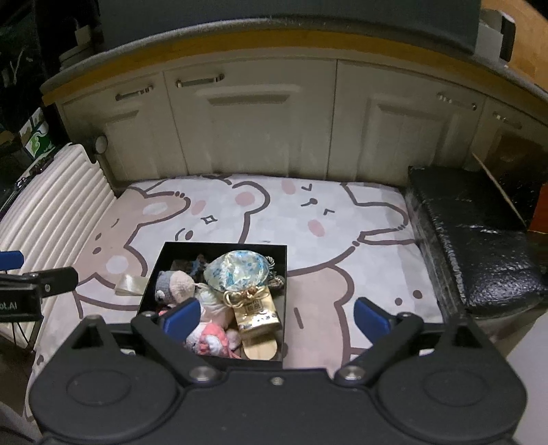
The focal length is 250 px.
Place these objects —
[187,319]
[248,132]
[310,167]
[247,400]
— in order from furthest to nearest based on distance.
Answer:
[310,167] → [248,132] → [187,319] → [247,400]

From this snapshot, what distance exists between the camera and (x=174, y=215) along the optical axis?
521 millimetres

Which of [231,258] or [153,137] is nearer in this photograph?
[231,258]

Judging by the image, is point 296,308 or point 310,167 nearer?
point 296,308

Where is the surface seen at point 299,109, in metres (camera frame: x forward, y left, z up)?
(0.462, -0.040, 0.255)

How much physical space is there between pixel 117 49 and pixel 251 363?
58.8cm

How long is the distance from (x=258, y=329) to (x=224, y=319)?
50 mm

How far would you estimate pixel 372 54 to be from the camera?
33.8 centimetres

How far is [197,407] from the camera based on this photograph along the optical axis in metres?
0.043

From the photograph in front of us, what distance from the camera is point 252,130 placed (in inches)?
20.06

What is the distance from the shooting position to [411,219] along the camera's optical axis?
48.9cm

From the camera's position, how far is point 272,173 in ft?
1.934

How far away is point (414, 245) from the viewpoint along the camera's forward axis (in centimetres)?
45.4

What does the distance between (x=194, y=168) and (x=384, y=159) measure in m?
0.453

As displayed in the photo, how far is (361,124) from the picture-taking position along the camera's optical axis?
0.471m

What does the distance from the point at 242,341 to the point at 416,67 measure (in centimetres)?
54.0

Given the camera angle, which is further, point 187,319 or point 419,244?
point 419,244

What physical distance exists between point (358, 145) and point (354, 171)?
68 millimetres

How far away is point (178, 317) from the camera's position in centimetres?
10.4

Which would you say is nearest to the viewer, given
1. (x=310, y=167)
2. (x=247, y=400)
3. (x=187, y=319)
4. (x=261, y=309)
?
(x=247, y=400)

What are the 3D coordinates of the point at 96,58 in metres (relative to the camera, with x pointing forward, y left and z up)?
(0.325, 0.380, 0.373)

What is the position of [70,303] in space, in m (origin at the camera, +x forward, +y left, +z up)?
(0.370, 0.417, -0.132)

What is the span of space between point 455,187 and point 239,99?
48.7 cm
